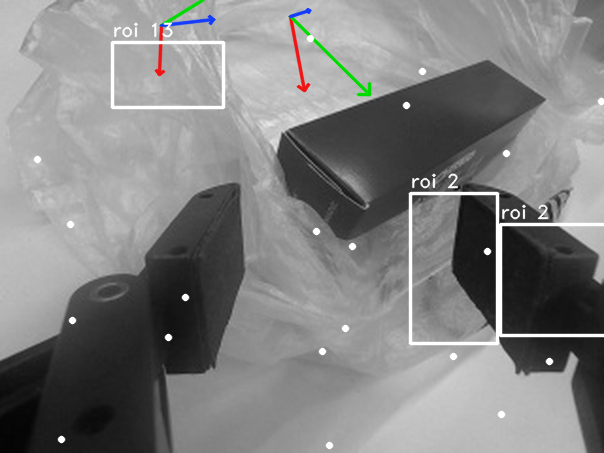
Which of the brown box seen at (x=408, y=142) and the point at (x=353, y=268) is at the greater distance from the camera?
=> brown box seen at (x=408, y=142)
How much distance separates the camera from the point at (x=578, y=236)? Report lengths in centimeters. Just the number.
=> 26.5
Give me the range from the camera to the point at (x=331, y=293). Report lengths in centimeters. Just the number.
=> 14.0
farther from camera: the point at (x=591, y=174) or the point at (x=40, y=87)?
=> point at (x=591, y=174)
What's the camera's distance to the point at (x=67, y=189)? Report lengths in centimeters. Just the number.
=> 18.3
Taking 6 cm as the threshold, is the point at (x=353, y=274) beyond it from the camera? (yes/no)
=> Yes
